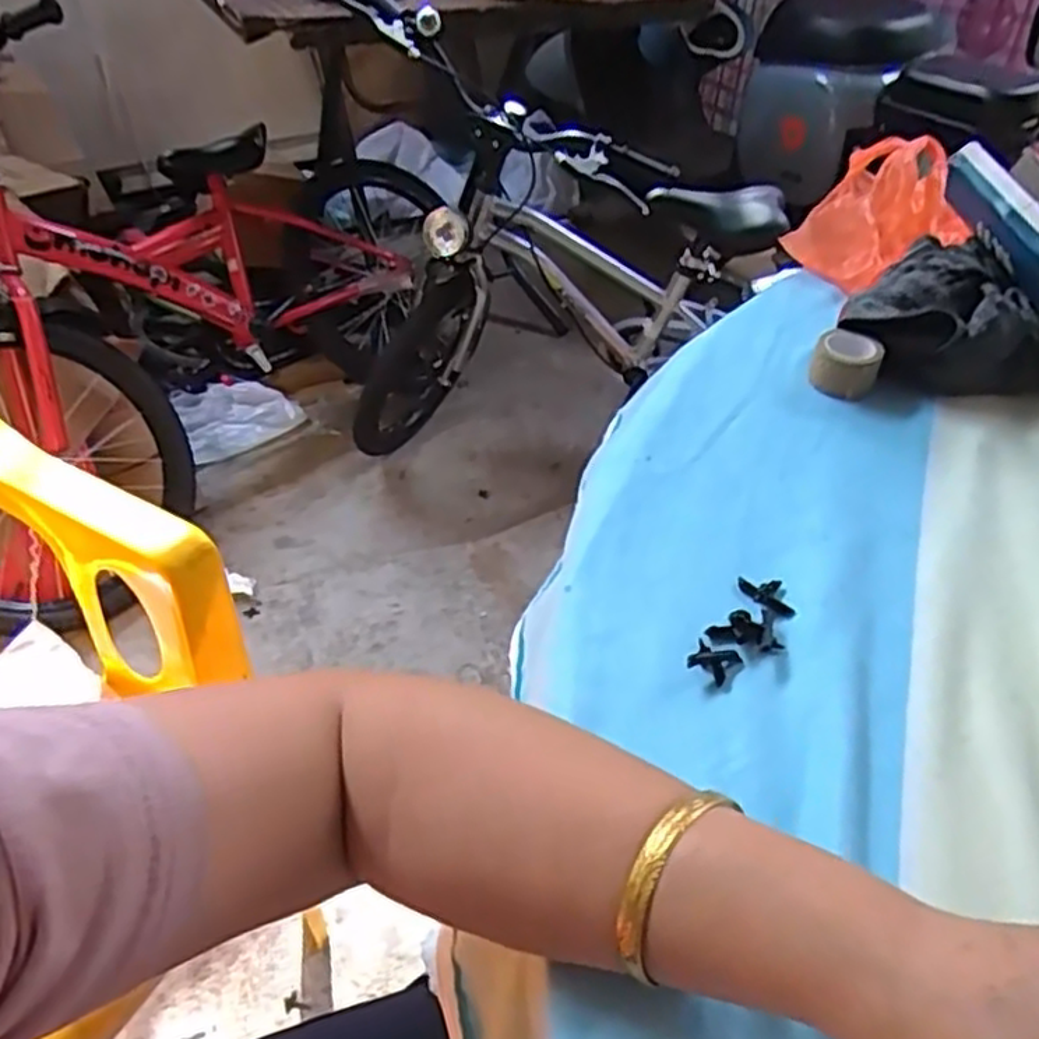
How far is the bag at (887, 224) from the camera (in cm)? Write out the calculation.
Edges: (779, 243), (947, 163)
Actual span ≈ 13.3 cm
Span in pixels = √((947 - 779)² + (243 - 163)²) = 186 px
Focal length ≈ 870 px
Distance = focal length × actual span / span in pixels = 870 × 13.3 / 186 = 62.2 cm
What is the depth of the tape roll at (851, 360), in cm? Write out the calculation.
Edges: (812, 352), (878, 374)
Actual span ≈ 4.1 cm
Span in pixels = √((878 - 812)² + (374 - 352)²) = 70 px
Distance = focal length × actual span / span in pixels = 870 × 4.1 / 70 = 51.0 cm
